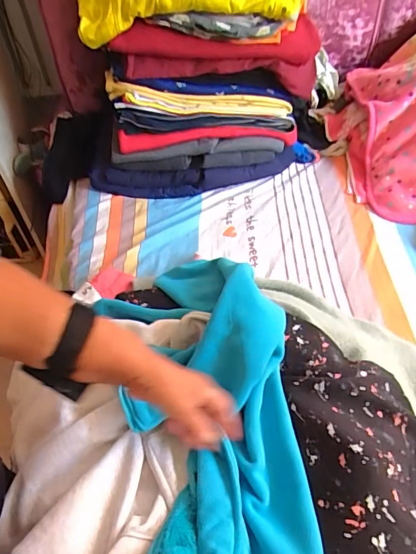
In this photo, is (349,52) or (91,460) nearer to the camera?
(91,460)

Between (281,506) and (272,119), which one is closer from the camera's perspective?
(281,506)

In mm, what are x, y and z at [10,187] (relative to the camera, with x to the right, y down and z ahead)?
(-572, -245, 1204)

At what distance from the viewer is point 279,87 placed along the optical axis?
1006mm

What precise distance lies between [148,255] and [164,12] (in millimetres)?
488

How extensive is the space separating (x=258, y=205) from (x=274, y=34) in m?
0.36

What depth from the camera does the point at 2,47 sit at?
4.000 ft

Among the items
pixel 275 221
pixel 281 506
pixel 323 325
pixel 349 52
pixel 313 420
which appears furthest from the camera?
pixel 349 52

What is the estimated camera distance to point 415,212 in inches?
39.66

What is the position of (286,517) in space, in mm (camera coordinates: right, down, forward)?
(91, 287, 470)

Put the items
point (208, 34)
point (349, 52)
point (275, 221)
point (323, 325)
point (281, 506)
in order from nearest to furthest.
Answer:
point (281, 506) < point (323, 325) < point (208, 34) < point (275, 221) < point (349, 52)

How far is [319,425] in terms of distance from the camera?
0.53m

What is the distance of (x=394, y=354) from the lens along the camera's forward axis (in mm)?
742

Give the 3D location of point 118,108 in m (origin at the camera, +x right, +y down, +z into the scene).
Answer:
(-0.205, -0.367, 0.968)

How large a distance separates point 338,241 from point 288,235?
12.2 cm

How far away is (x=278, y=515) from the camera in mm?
473

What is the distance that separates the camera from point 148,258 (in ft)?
3.17

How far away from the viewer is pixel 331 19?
1.22 m

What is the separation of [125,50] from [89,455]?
2.683ft

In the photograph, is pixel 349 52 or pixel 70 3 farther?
pixel 349 52

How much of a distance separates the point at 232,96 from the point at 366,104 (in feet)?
1.13

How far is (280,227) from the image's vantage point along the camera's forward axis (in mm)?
1032

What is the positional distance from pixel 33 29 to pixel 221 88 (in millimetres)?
665
